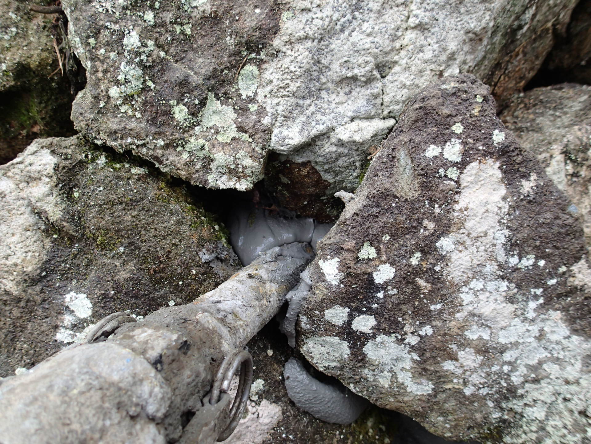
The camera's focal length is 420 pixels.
what is distance of the dark weathered rock at (x=301, y=189) to the camera
a. 633 mm
b. 347 mm
c. 1153 mm
b. 347 mm
Which one is closer to the lens, the gray mortar bead at (x=270, y=231) or the pale green lichen at (x=220, y=120), in this image?
a. the gray mortar bead
b. the pale green lichen
b. the pale green lichen
Could you estimate how far the white crusty lichen at (x=394, y=365) is from the camera?
a. 1066 mm
b. 548 mm
c. 282 mm
c. 282 mm
What's the camera's distance to the point at (x=55, y=11)?
a. 525 mm
b. 168 mm
c. 297 mm
d. 928 mm
c. 297 mm
Checking: how far is the point at (x=390, y=252) from my camera right now?
a. 149 mm
b. 265 mm
b. 265 mm
